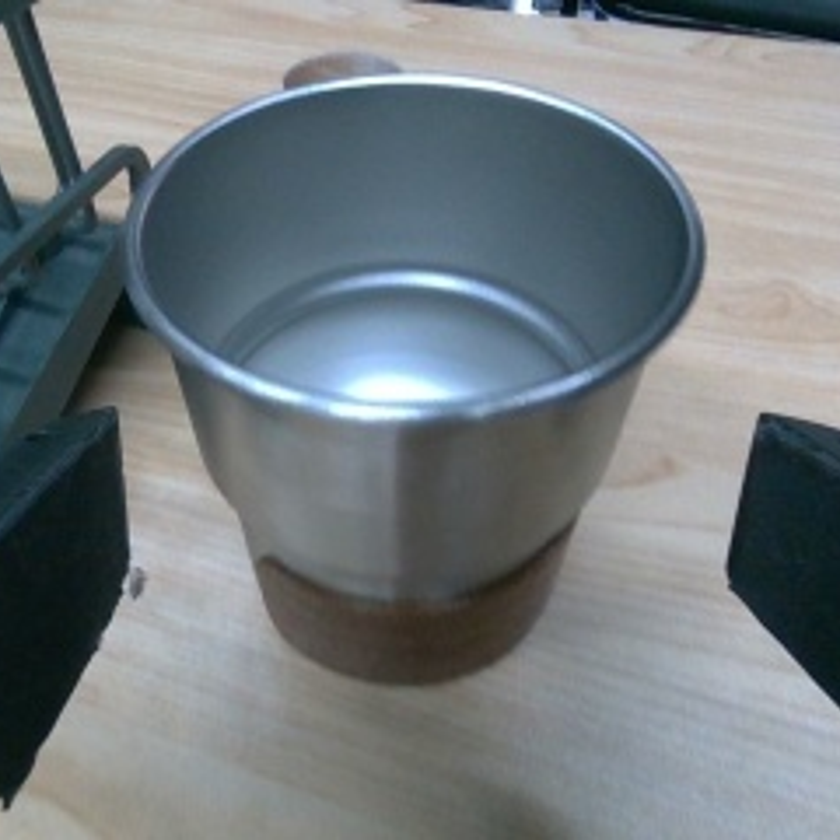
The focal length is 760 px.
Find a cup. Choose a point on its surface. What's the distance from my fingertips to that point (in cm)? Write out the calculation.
Where the fingertips would meet: at (412, 464), depth ≈ 11.2 cm
Cup: at (418, 239), depth ≈ 14.7 cm
Forward = object depth − fingertip depth = 14.7 − 11.2 = 3.5 cm
Right of the fingertips ≈ 0.4 cm
Down from the fingertips ≈ -4.1 cm
Straight-line distance = √(forward² + right² + down²) = √(3.5² + 0.4² + (-4.1)²) = 5.4 cm
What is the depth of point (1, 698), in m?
0.064
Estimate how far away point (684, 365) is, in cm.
19.8
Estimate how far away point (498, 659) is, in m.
0.147
